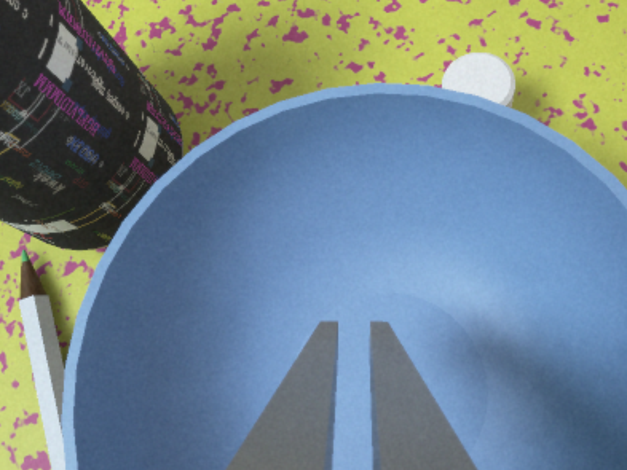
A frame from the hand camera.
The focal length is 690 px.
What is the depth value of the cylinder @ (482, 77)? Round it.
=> 21 cm
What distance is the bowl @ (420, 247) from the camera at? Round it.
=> 21 cm
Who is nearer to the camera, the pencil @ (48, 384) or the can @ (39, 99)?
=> The can
